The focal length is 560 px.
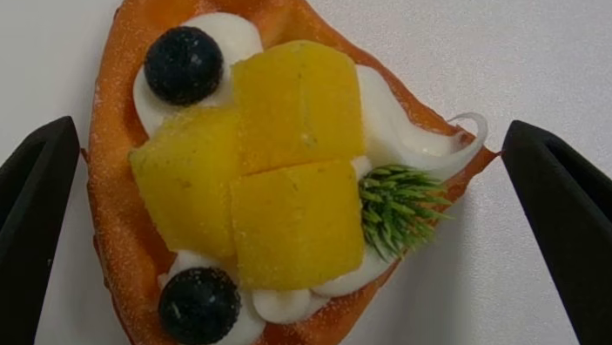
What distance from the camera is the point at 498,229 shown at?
0.142m

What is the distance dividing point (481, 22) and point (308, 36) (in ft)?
0.190

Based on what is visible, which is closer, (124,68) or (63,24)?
(124,68)

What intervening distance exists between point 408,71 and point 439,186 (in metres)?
0.052

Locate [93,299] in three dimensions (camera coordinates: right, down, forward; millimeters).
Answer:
(-48, 29, 123)

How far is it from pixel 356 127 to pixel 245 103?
18 mm

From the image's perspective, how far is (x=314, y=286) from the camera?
0.087 meters

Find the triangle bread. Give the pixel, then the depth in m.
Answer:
(248,192), 0.084 m

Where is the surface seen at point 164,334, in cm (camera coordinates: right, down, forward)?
(-2.4, 2.8, 9.4)

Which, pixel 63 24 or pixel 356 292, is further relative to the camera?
pixel 63 24

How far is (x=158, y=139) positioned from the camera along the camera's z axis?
88mm

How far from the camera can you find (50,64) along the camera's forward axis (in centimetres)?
12.7

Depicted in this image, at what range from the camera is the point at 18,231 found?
0.272 ft

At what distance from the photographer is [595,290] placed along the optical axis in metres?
0.093

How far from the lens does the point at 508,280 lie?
0.460 ft

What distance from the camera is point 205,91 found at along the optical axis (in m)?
0.094

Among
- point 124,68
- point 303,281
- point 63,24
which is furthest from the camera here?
point 63,24

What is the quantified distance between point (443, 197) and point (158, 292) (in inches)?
2.09
